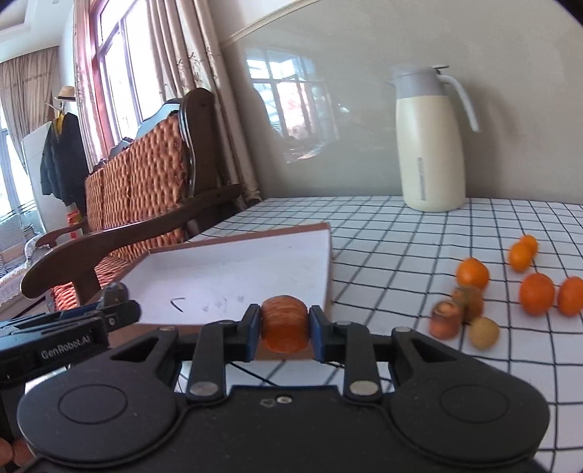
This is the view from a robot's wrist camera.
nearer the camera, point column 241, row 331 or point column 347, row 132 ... Point column 241, row 331.
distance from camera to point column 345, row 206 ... 59.0 cm.
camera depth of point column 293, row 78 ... 64.2 cm.
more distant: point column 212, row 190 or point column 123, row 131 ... Point column 123, row 131.
